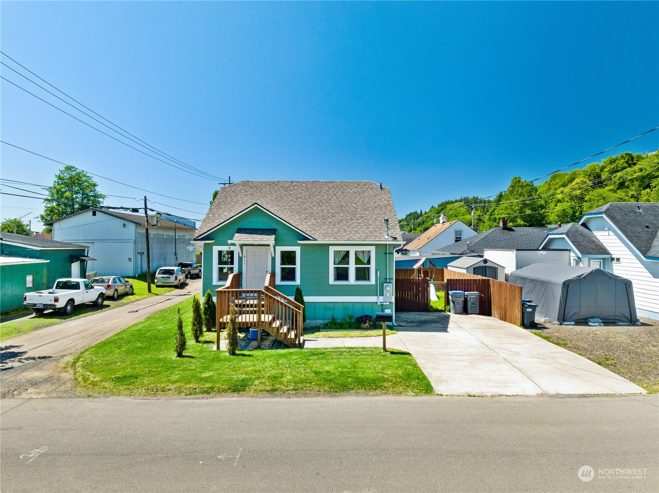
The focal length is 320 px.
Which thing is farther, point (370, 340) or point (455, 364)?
point (370, 340)

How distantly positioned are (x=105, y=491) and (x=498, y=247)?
31.6m

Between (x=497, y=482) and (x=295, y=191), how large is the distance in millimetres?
15023

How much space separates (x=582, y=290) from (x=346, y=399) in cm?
1300

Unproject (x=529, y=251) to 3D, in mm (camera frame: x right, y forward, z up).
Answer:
(15542, 24609, -399)

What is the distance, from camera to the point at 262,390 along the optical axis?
23.0 ft

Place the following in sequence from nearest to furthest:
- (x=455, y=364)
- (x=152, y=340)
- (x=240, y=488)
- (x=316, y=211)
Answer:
(x=240, y=488)
(x=455, y=364)
(x=152, y=340)
(x=316, y=211)

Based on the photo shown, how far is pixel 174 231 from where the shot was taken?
3966 cm

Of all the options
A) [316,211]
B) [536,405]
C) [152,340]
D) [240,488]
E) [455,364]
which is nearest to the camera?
[240,488]

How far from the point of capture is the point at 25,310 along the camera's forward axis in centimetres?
1736

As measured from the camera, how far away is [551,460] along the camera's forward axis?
4.64 m

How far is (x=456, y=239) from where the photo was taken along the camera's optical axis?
4512 centimetres

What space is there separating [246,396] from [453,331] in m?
8.72

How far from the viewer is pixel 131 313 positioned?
56.0 feet

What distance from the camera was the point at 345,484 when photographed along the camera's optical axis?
13.5 feet

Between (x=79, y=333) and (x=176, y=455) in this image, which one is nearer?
(x=176, y=455)

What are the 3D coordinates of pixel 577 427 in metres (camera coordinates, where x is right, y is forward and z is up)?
(4.36, 5.58, -3.19)

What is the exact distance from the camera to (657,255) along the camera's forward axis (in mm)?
14250

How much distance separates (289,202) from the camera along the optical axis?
16469 mm

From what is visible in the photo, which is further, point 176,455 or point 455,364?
point 455,364

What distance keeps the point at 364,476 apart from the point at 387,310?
9.69 metres

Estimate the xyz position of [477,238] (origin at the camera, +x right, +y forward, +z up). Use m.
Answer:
(16.48, 35.41, 0.94)

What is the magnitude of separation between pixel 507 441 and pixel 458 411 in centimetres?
110
